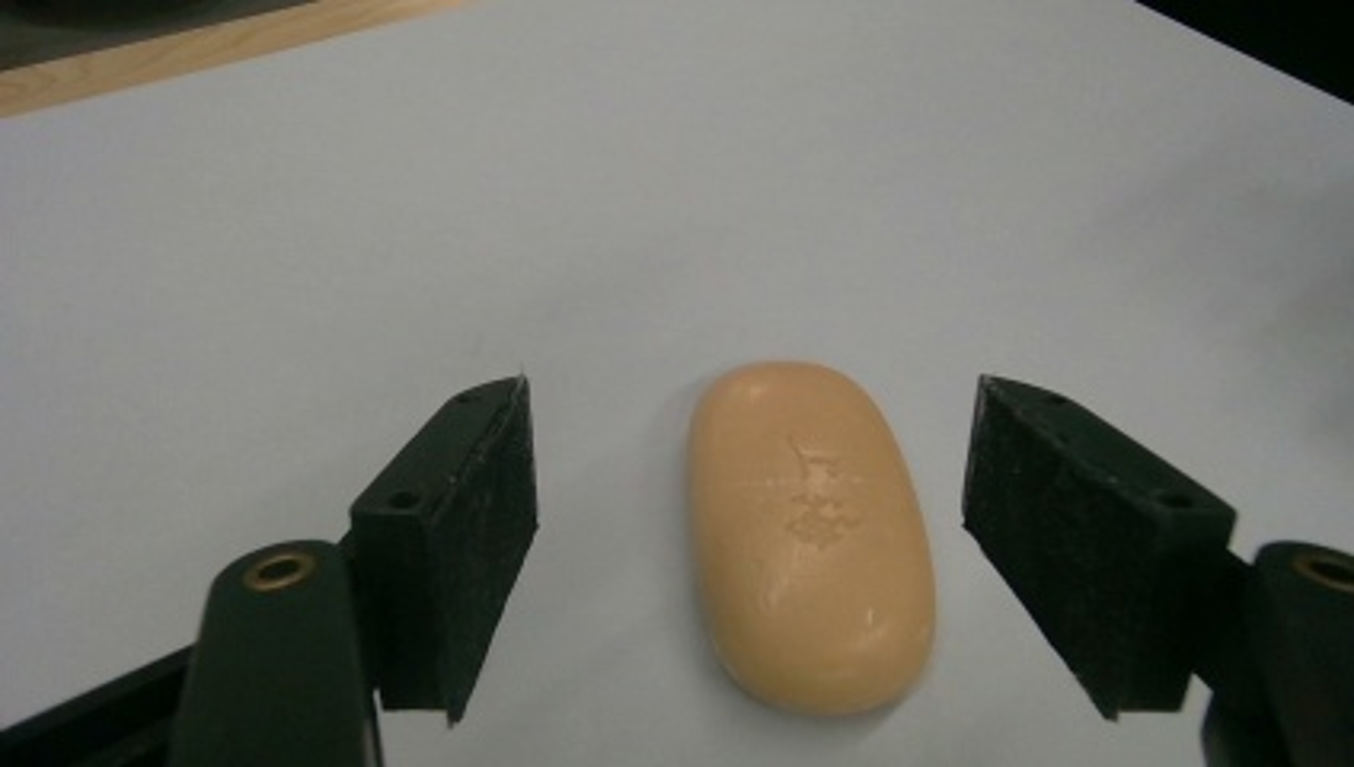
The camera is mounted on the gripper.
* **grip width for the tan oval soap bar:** 56 mm
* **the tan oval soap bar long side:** 87 mm
